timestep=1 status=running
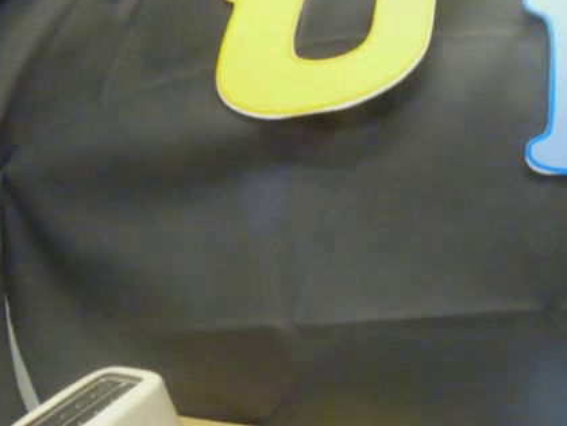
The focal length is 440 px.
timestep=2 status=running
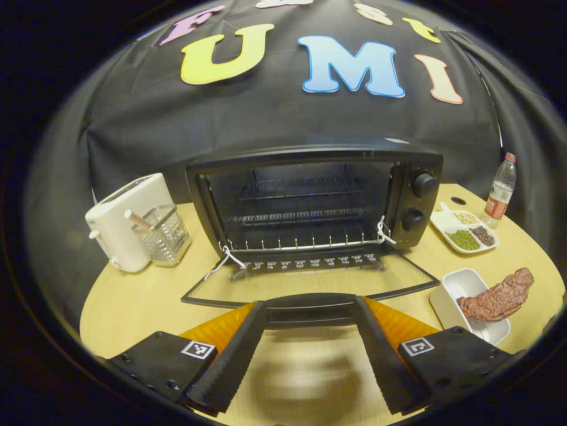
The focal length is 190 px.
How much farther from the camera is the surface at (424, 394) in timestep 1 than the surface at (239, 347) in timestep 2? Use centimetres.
16.2 cm
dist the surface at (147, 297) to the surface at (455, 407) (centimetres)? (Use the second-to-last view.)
52.1 cm
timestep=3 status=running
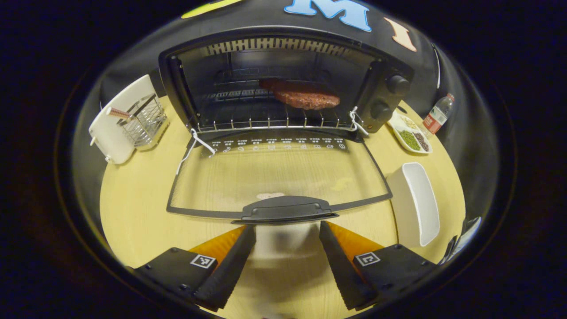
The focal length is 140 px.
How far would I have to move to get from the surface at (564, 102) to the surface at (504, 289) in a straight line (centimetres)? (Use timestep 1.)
26.7 cm
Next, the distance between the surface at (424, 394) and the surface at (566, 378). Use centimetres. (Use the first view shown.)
9.9 cm
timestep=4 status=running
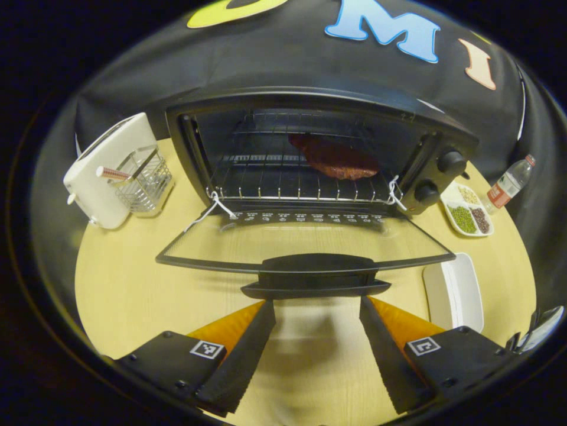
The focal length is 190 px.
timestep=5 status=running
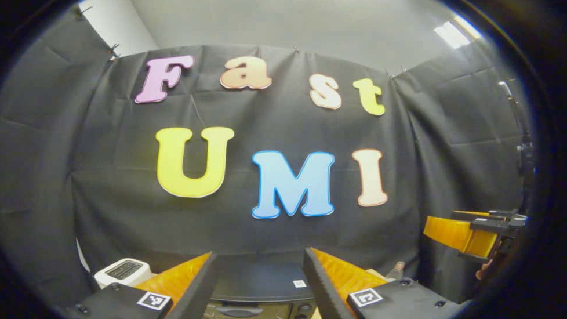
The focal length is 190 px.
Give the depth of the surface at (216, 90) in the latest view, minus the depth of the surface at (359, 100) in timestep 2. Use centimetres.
34.3 cm
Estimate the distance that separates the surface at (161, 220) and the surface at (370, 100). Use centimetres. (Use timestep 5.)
131.8 cm
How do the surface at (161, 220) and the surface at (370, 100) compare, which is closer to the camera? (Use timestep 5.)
The surface at (161, 220)
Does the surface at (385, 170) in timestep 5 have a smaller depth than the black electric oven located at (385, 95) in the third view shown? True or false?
False
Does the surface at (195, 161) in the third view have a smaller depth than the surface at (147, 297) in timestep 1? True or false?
True
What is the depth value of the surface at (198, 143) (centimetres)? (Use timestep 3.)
20.8 cm
